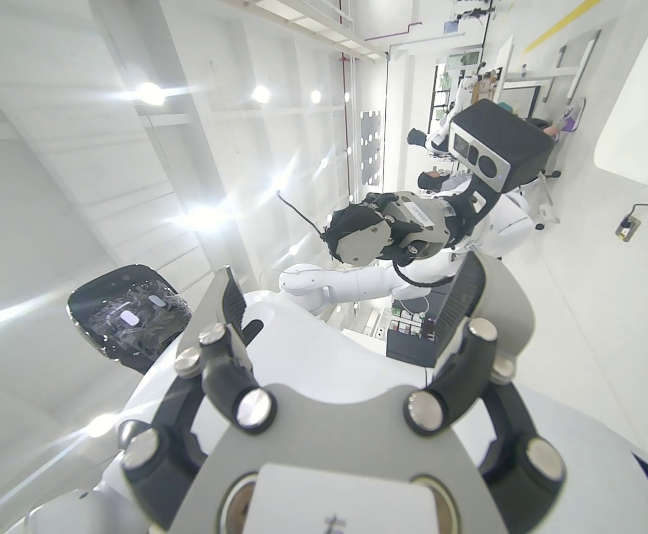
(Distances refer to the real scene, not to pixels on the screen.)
Query: Work out how far the point at (574,41) is from the point at (488,311). A rough figure will do. Write numbers in words.
Result: Three hundred thirty-nine centimetres
Query: Compute the depth of the point at (155,38) in camera coordinates. A rough figure will do. Write numbers in words.
Result: Three hundred forty-six centimetres
Query: distance camera the point at (108,316)
A rough figure will do. Write numbers in words.
Result: Forty-three centimetres
Query: The point at (564,301) — depth? A rough figure will do. Write numbers in words.
Result: One hundred sixty-four centimetres
Query: How far is the point at (87,312) from me, looking through this camera? A rough figure will do. Write numbers in words.
Result: Forty-two centimetres
Query: Verify: the point at (366,121) has smaller depth from the camera than the point at (574,41). (yes/no)
Result: No
Query: How far off is the point at (488,311) from whoever took this picture? A rough figure will do. Write numbers in words.
Result: Eight centimetres
Query: distance the point at (564,301) and the point at (366,121)
A rough figure will do. Write numbers in words.
Result: Six hundred sixty-nine centimetres
